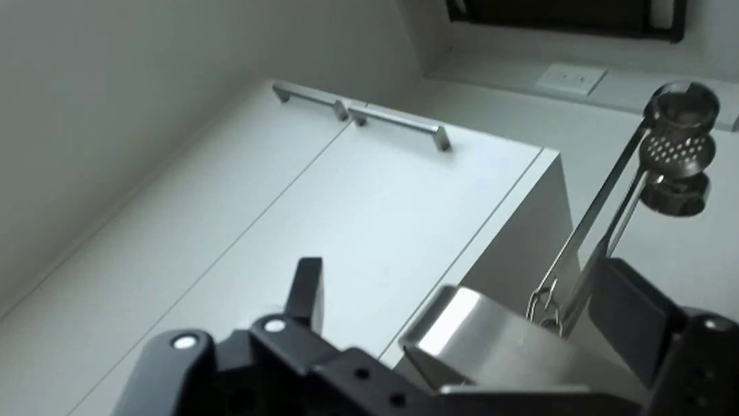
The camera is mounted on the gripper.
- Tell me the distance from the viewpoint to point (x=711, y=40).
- 907 millimeters.
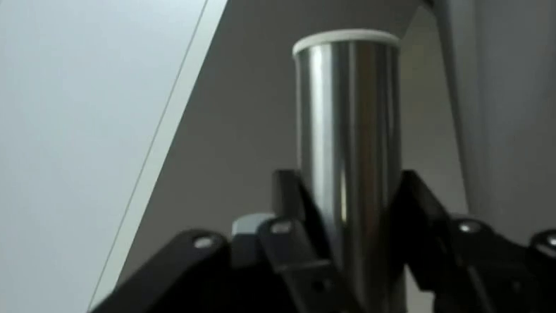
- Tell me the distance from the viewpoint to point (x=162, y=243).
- 476 millimeters.
